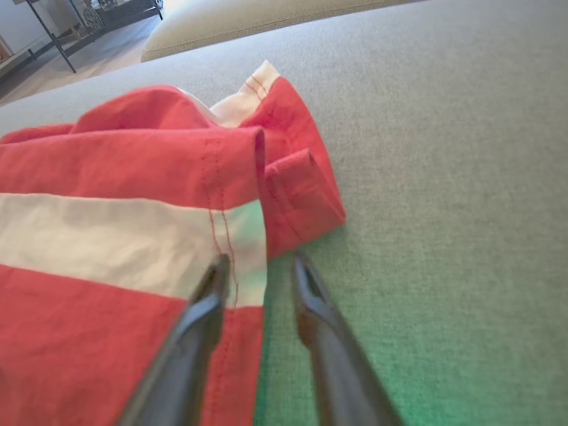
[request] what depth is pixel 560,132 at
Answer in centimetres. No need to be exact.
[reply] 15
[request] Is the distance from the camera to pixel 432,408 smaller than the distance from the camera to pixel 447,227? True or false?
[reply] true
[request] Give me the depth of pixel 441,341. Answer in centimetres. No need to be exact.
[reply] 10
[request] Checking: how far is pixel 328,61 from pixel 441,341? Answer in centimetres. No need to be exact.
[reply] 21
[request] What is the direct line distance between pixel 447,227 and pixel 519,210? Answer in centimetres. No need to be exact.
[reply] 3
[request] Next, the distance between pixel 432,408 and pixel 303,75. Answer in centimetres. No need to be exact.
[reply] 21
[request] Could you estimate how much farther pixel 328,61 is from the camera than pixel 519,210? Answer in centimetres. No need to be exact.
[reply] 11
[request] depth from camera for pixel 303,75
Answer in centimetres. No need to be exact.
[reply] 22
